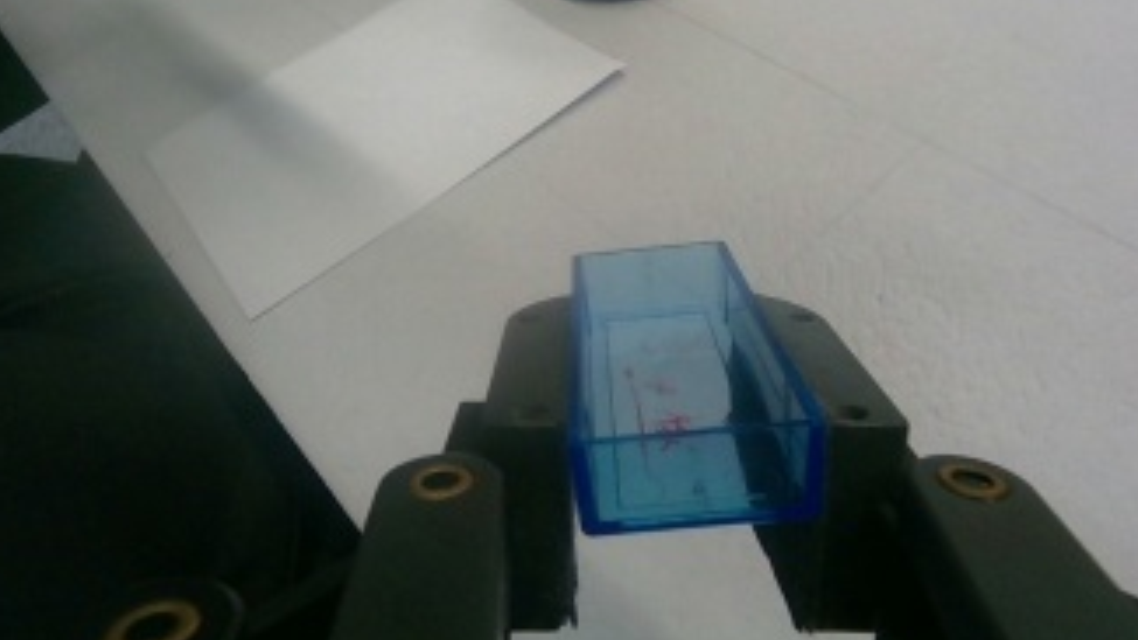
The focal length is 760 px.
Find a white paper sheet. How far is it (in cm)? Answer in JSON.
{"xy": [309, 162], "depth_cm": 27.2}
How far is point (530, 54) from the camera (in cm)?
28.8
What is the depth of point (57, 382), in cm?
24.7
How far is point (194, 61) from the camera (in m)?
0.32
